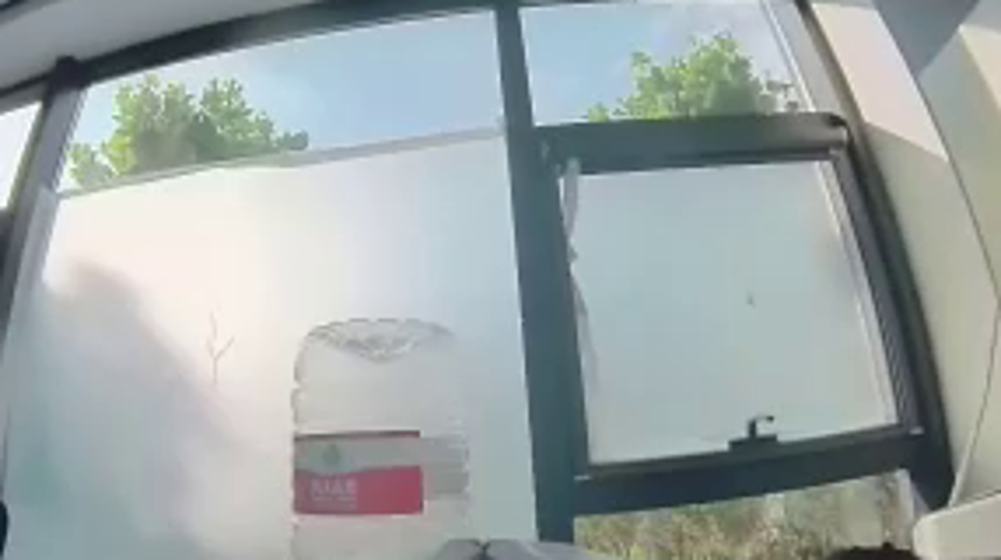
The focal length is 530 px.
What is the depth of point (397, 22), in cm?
157.3
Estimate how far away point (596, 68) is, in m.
1.46
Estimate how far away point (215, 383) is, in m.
1.28
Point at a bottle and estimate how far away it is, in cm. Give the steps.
Pixel: (379, 432)
Edge pixels: (295, 442), (463, 442)
Apparent span = 463 - 295 = 168 px
Actual span ~ 21.2 cm
Depth = focal length * actual span / apparent span = 530 * 21.2 / 168 = 66.9 cm
